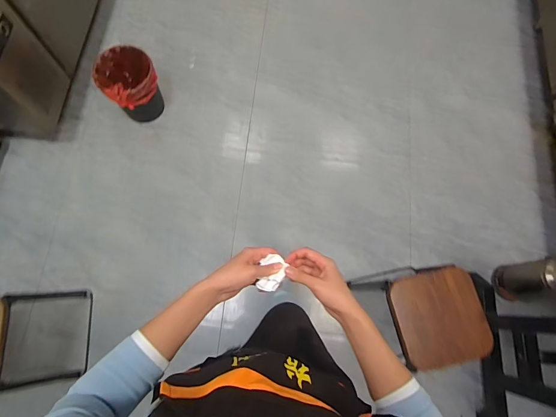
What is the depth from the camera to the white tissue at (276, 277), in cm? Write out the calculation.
Edges: (271, 254), (271, 292)
True size parallel to the image plane ≈ 5.9 cm
Apparent size = 292 - 254 = 38 px
Focal length ≈ 340 px
Depth = focal length · true size / apparent size = 340 · 5.9 / 38 = 52.8 cm
